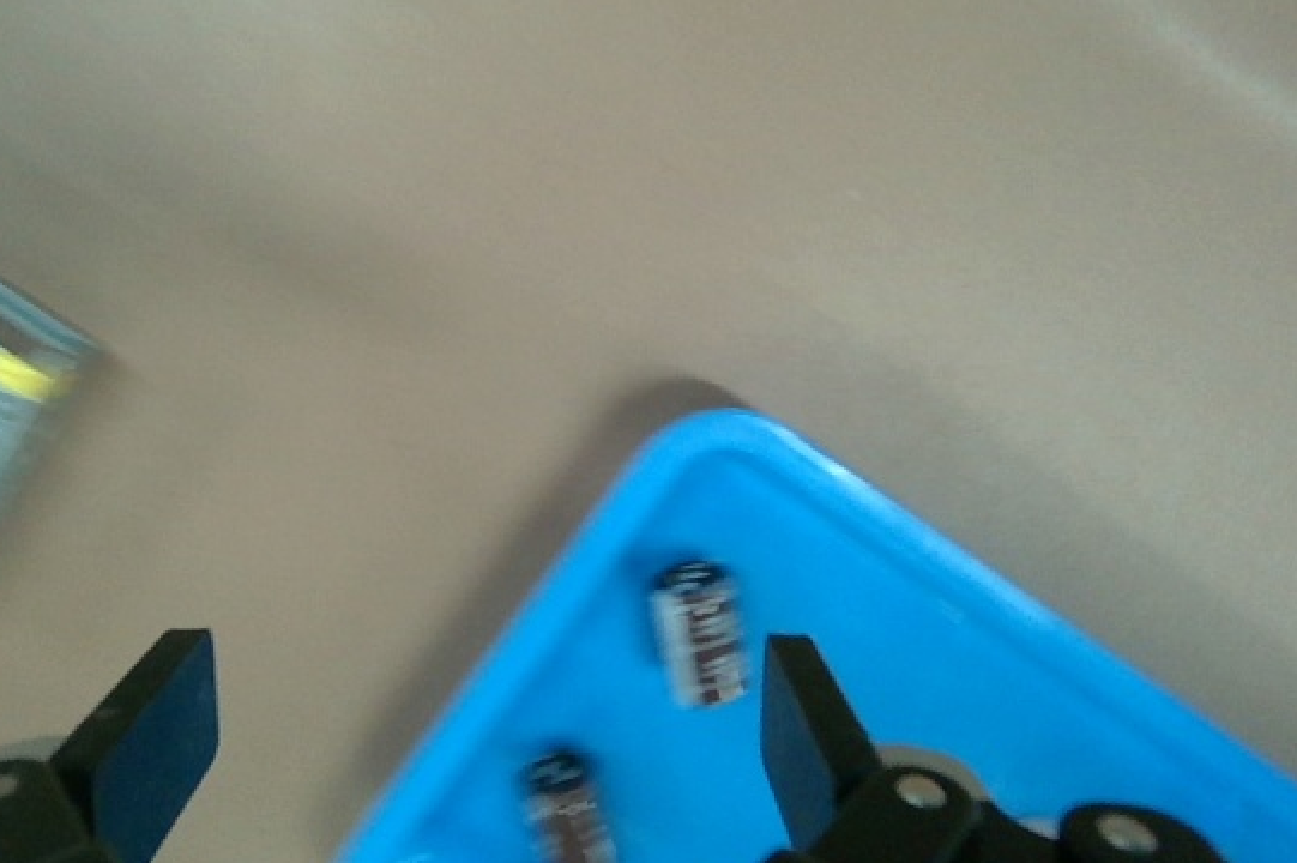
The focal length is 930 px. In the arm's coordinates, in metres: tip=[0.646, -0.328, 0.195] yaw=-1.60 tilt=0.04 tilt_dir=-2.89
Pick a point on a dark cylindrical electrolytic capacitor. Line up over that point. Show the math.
Dark cylindrical electrolytic capacitor: pixel (696, 614)
Going straight down, the gripper lands at: (515, 426)
Error right in the image ≈ 0.065 m
Error up in the image ≈ -0.065 m
Image right, in the arm's axes = (cos(yaw), sin(yaw)) = (cos(-1.60), sin(-1.60)) = (-0.029, -1.000)
Image up, in the arm's axes = (-sin(yaw), cos(yaw)) = (1.000, -0.029)
Move = error right × image right + error up × image up = 0.065 × (-0.029, -1.000) + (-0.065) × (1.000, -0.029) = (-0.067, -0.063) m
Target = tip + move = (0.646, -0.328) + (-0.067, -0.063) = (0.579, -0.391) m
Length of the move = √((-0.067)² + (-0.063)²) = 0.092 m
Lined up to begin with (within 0.02 m)? 0.092 ≥ 0.02, so no
